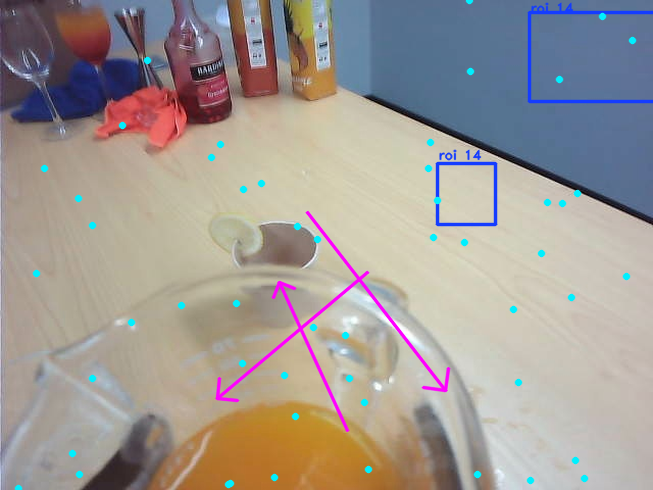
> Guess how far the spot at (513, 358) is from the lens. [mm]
The depth is 408mm.
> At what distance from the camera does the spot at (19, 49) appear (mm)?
Maybe 734mm.
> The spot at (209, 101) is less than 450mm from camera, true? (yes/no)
no
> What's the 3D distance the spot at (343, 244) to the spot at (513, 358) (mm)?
Estimated: 222mm.
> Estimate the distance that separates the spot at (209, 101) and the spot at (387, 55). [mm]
That's roughly 1802mm.
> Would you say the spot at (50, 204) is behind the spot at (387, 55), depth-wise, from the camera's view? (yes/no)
no
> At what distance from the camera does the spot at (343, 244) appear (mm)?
About 541mm.
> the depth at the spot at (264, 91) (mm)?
The camera is 899mm from the spot at (264, 91).
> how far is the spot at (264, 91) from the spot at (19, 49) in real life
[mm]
Approximately 401mm.
